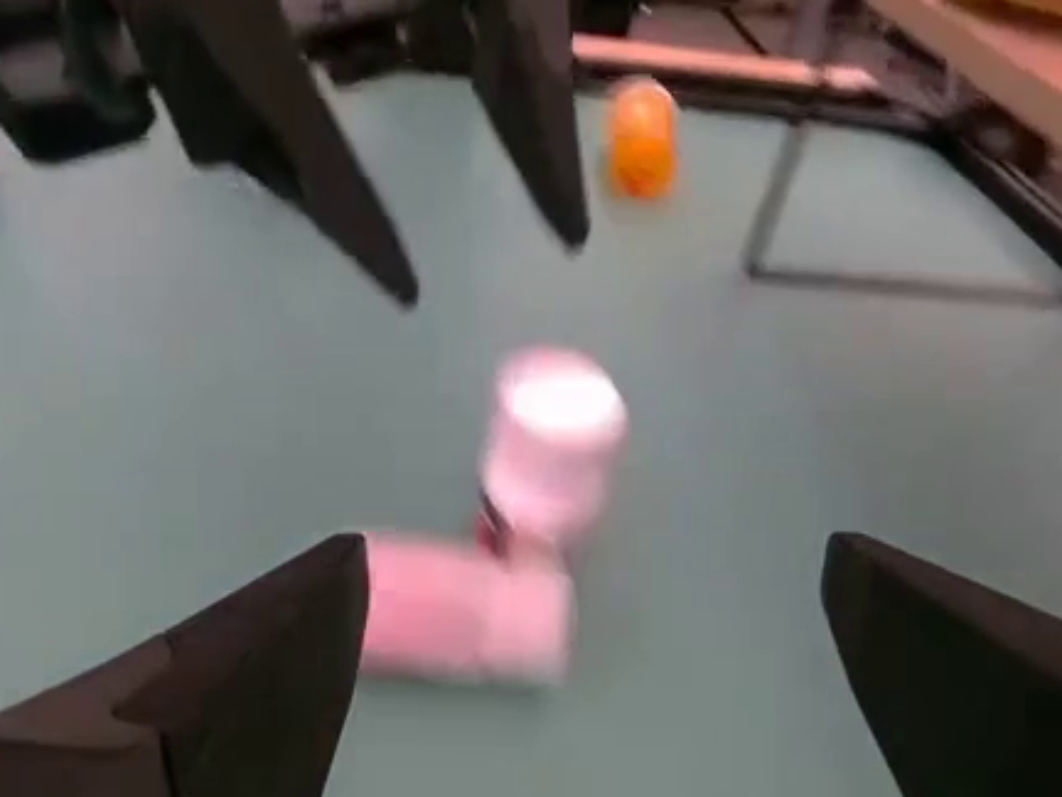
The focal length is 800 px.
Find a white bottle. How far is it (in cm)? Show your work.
Position in the image: (473, 611)
Edge pixels: (458, 682), (473, 548)
Size in pixels = sqrt((473 - 458)**2 + (682 - 548)**2) = 135 px
True size ~ 3.7 cm
Depth = focal length * true size / size in pixels = 800 * 3.7 / 135 = 21.9 cm
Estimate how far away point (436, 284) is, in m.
0.369
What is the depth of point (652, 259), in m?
0.410
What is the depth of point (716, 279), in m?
0.403
